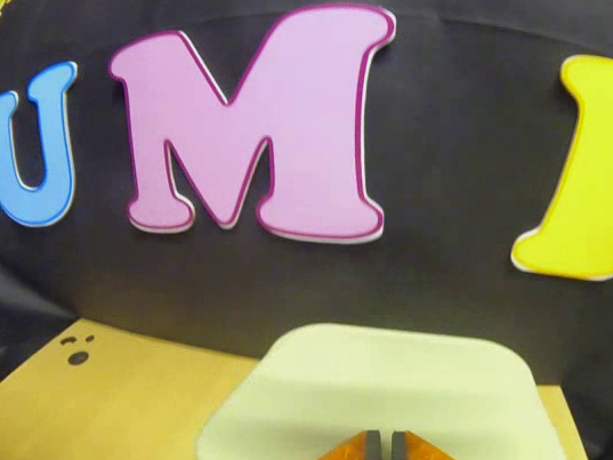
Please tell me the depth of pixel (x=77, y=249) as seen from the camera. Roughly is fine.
about 0.57 metres
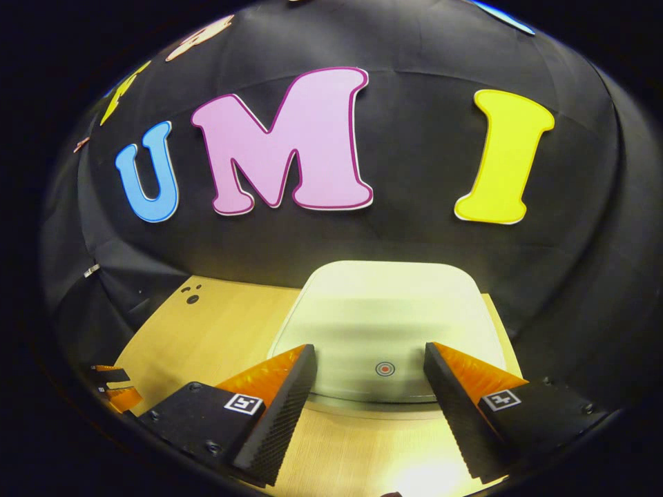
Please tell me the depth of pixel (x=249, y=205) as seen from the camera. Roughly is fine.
about 0.44 metres
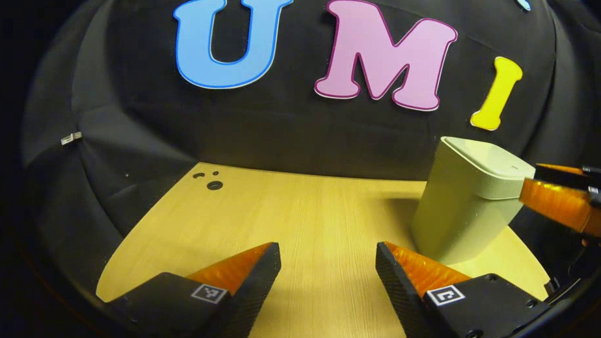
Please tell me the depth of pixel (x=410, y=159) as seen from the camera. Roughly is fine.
about 0.60 metres
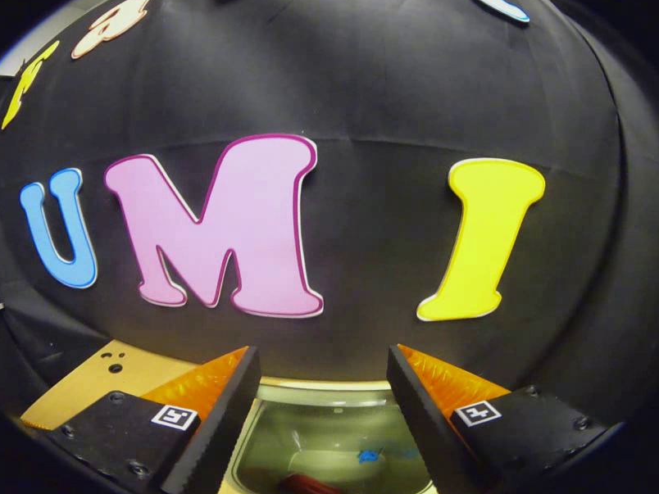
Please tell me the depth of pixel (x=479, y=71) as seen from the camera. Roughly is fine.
about 0.23 metres
